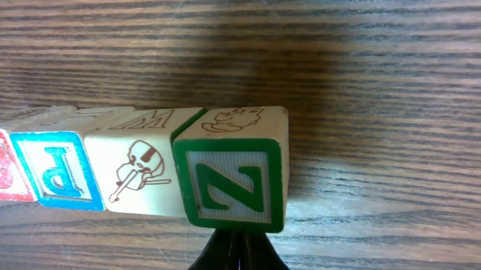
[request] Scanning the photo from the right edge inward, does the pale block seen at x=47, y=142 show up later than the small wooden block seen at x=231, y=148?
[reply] yes
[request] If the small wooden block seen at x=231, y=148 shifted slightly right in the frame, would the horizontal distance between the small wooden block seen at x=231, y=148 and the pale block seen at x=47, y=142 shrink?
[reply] no
